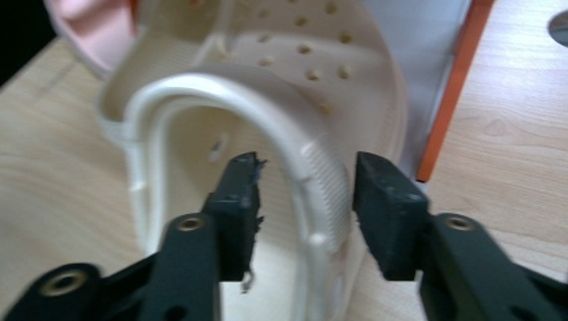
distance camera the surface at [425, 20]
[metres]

It's about 0.240 m away.

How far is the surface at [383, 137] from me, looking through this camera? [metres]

It's roughly 0.143 m from the lens.

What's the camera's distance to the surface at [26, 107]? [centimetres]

About 32.5 cm.

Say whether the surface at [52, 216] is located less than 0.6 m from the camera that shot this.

Yep.

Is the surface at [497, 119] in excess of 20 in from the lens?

Nope.

